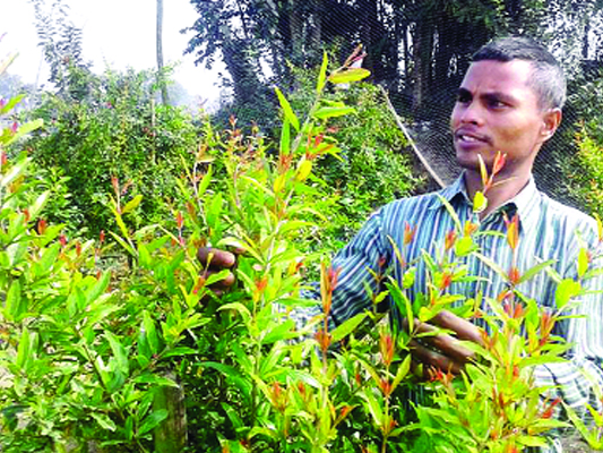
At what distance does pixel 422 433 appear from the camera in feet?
2.98

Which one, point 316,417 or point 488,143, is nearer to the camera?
point 316,417

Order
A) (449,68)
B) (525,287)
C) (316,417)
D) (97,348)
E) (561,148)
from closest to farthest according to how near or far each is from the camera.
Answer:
1. (316,417)
2. (97,348)
3. (525,287)
4. (561,148)
5. (449,68)

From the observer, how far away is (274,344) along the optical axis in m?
0.90

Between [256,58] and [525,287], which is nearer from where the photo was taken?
[525,287]

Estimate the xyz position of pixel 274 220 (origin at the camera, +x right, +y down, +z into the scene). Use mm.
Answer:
(-35, -8, 888)

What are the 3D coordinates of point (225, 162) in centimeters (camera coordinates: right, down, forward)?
(-13, -11, 115)

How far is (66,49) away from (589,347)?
790 centimetres

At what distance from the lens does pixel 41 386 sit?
93 cm

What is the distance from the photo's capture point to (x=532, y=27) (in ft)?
31.5

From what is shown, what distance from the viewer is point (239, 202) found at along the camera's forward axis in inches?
38.0

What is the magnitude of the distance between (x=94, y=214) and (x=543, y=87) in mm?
4504

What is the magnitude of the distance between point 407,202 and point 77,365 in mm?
954

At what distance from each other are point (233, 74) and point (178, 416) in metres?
10.4

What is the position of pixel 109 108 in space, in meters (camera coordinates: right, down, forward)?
(-1.83, -1.13, 6.54)

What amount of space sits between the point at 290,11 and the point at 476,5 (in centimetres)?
289

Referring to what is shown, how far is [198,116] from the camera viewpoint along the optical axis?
648 cm

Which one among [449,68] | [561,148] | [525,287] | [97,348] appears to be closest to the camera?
[97,348]

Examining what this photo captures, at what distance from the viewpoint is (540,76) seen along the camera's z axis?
1.55 meters

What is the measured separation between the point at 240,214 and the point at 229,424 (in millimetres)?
327

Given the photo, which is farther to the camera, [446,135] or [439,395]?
[446,135]

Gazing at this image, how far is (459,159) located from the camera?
148cm

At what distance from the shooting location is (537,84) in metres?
1.54
